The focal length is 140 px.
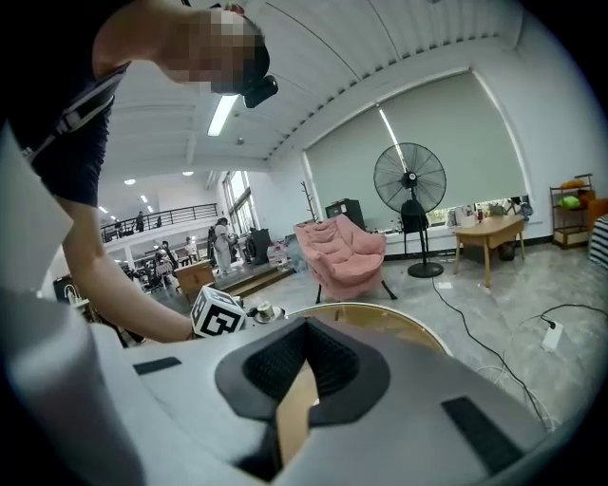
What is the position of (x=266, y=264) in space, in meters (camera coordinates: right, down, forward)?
(-0.991, 0.442, 3.449)

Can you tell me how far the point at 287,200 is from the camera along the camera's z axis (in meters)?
3.437

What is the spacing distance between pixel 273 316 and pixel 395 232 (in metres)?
2.395

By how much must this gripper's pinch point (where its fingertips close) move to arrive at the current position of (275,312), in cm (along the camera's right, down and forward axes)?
(-6.5, 9.8, 19.9)

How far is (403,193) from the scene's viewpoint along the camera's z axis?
4.439 feet

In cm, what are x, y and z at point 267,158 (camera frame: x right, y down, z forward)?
(-103.9, -234.3, 337.7)

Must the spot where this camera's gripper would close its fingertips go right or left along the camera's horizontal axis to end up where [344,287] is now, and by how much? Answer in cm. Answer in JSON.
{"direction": "right", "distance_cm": 28.3}

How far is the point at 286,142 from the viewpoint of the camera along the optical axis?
9.324 ft

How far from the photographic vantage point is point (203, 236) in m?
6.495

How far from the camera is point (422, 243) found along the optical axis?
1402mm

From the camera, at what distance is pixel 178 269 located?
75.04 inches

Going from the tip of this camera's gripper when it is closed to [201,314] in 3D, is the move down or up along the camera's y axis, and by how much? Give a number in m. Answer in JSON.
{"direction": "down", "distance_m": 0.055}

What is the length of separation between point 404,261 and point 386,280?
669 mm

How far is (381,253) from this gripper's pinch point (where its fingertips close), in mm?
1124

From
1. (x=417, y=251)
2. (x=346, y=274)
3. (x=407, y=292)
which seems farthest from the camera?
(x=417, y=251)

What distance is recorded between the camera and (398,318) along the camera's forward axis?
369mm

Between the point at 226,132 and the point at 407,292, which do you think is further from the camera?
the point at 226,132

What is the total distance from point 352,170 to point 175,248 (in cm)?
837.7

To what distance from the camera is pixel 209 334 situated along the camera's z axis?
0.185 m

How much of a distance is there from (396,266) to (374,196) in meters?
1.201

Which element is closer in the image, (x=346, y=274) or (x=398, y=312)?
(x=398, y=312)

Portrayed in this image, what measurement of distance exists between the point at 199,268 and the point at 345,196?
9.525ft

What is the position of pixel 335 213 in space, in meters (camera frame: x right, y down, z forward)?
(0.421, -0.484, 2.025)

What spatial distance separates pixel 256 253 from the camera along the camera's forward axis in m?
3.652

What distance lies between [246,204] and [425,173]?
5.632 meters

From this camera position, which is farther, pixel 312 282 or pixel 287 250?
pixel 287 250

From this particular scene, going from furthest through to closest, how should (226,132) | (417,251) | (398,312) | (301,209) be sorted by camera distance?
(301,209)
(226,132)
(417,251)
(398,312)
